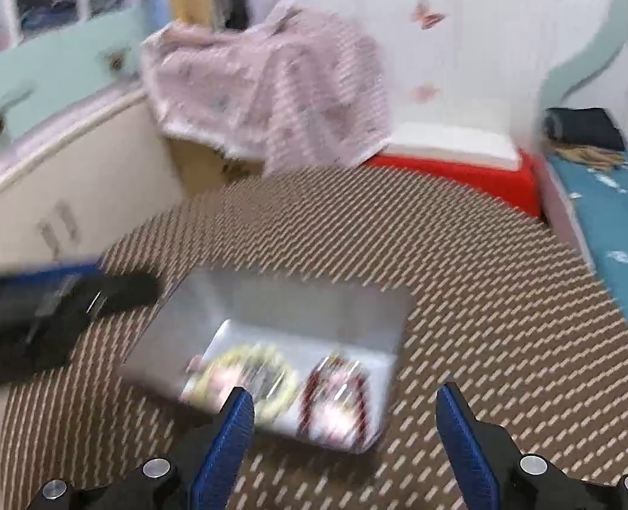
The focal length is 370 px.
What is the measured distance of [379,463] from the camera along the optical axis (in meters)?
0.19

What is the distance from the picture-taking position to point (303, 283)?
0.730ft

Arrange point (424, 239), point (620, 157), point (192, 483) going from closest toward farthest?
point (192, 483)
point (424, 239)
point (620, 157)

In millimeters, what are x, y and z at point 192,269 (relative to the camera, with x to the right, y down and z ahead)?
(-82, 8, 240)

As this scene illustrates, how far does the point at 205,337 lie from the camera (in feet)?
0.86

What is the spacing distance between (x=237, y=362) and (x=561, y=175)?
1275mm

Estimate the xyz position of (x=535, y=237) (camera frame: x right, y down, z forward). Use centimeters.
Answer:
(22.7, -2.5, 33.6)

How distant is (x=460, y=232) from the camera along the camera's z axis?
1.153 ft

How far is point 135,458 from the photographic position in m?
0.20

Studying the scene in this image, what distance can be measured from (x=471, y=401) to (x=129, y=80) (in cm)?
126.1

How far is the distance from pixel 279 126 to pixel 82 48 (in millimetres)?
662

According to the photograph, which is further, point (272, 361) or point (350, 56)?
point (350, 56)

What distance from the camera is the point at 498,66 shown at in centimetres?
127.1

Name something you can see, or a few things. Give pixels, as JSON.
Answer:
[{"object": "red bracelet", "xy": [336, 401]}]

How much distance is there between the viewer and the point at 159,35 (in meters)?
0.90

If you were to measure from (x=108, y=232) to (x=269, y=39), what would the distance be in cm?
70.8

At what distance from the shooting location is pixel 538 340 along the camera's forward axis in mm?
240

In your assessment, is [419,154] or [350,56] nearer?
[350,56]
